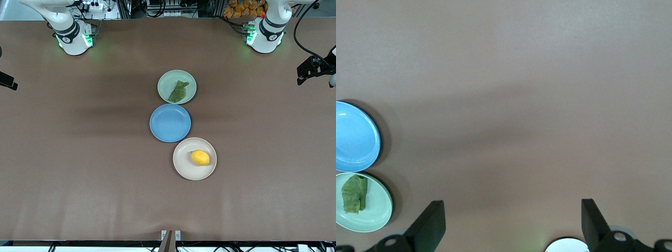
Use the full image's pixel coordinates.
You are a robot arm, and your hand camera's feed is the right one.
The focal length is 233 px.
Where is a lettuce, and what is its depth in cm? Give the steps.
Pixel: (354, 193)
Endpoints: (353, 213), (355, 174)
Apparent size = √((355 - 353)² + (213 - 174)²) = 39 px
Actual size ≈ 10.7 cm
Depth = focal length × actual size / apparent size = 233 × 10.7 / 39 = 63.9 cm
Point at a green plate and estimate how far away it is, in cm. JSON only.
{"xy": [378, 212], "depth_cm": 67.7}
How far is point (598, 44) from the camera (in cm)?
53.6
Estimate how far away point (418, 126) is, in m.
0.611
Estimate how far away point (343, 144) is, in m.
0.624
